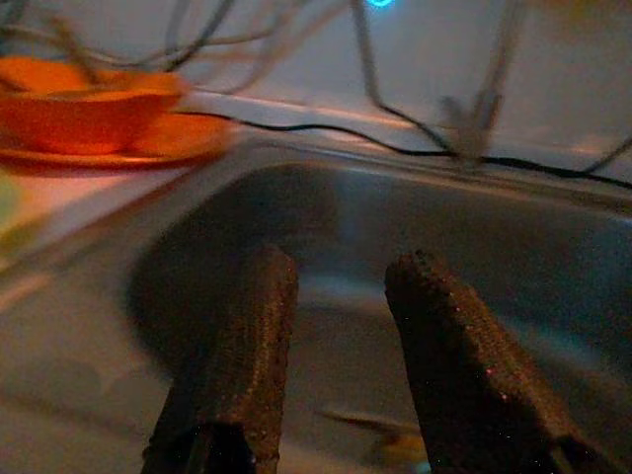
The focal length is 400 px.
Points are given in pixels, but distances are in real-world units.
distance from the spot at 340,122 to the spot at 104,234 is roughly 356mm
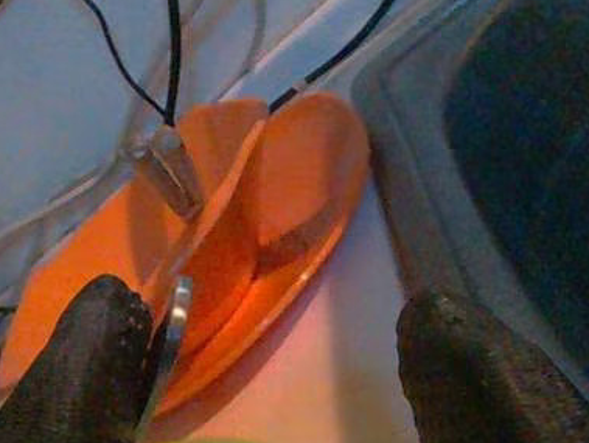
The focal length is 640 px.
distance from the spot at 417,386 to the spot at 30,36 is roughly 434mm
